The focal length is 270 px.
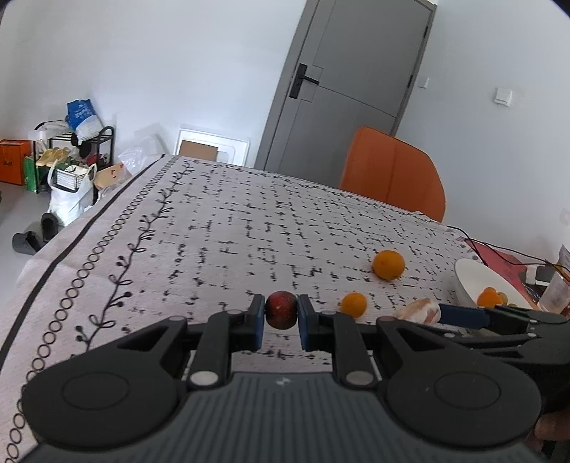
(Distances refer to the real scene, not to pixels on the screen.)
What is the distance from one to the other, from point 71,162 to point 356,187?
5.072 ft

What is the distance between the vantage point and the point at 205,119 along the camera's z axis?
4.894ft

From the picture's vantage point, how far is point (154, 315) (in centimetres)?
16.5

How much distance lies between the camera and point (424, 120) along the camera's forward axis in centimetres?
137.2

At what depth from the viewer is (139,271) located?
194mm

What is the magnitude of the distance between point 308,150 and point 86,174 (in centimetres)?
137.5

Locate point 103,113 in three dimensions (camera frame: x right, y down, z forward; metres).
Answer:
(-1.188, -0.827, 1.322)

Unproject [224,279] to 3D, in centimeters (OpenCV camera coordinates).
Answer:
(-4.9, 3.5, 21.8)

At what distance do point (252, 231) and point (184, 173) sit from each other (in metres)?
0.18

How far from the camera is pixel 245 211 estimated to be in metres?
0.34

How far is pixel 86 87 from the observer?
1.19 meters

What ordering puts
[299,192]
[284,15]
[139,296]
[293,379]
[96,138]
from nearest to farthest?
[293,379], [139,296], [299,192], [284,15], [96,138]

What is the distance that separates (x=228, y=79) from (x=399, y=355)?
1682 mm

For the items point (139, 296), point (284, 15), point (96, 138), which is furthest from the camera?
point (96, 138)

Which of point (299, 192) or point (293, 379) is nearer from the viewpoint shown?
point (293, 379)

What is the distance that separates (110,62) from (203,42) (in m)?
0.64

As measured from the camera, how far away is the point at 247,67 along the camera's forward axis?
1350 mm

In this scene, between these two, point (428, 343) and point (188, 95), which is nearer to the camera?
point (428, 343)

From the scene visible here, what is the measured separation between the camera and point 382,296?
0.881ft

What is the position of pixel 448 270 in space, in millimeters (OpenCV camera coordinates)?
(278, 55, 379)

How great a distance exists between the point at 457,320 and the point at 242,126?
1618mm

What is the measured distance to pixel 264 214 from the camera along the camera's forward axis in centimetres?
34.3

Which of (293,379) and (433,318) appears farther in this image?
(433,318)
